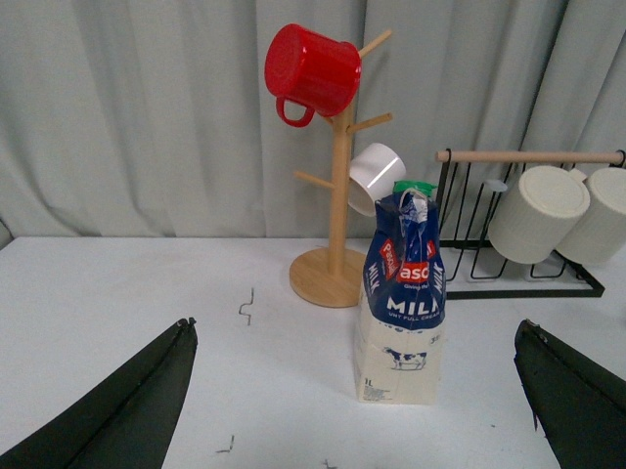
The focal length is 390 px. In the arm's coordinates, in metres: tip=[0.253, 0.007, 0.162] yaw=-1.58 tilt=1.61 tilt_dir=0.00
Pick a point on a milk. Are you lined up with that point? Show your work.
Milk: at (402, 313)
Spot straight below the gripper: below the picture
Error right in the picture ≈ 0.063 m
Error up in the picture ≈ 0.157 m
Picture right, in the arm's axes = (cos(yaw), sin(yaw)) = (cos(-1.58), sin(-1.58)) = (-0.009, -1.000)
Picture up, in the arm's axes = (-sin(yaw), cos(yaw)) = (1.000, -0.009)
Move = error right × picture right + error up × picture up = 0.063 × (-0.009, -1.000) + 0.157 × (1.000, -0.009) = (0.156, -0.064) m
Target = tip + move = (0.253, 0.007) + (0.156, -0.064) = (0.409, -0.057) m
Length of the move = √(0.156² + (-0.064)²) = 0.169 m
Lined up (within 0.02 m)? 0.169 ≥ 0.02, so no
